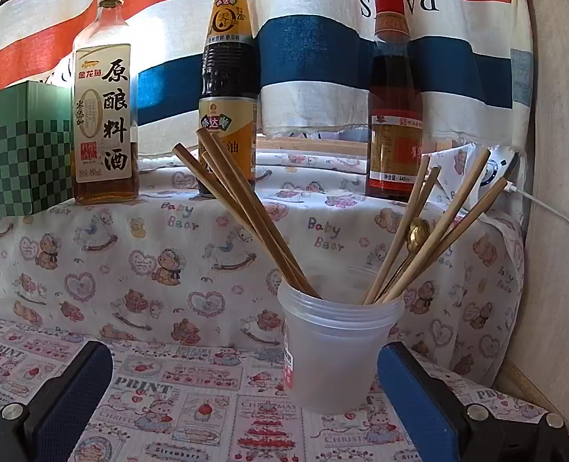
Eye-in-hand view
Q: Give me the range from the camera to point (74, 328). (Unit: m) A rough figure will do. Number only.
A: 0.28
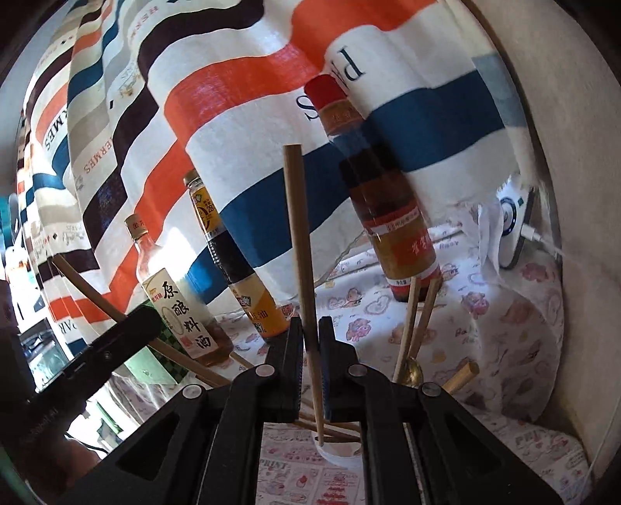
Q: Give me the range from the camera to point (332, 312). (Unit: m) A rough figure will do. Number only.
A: 0.30
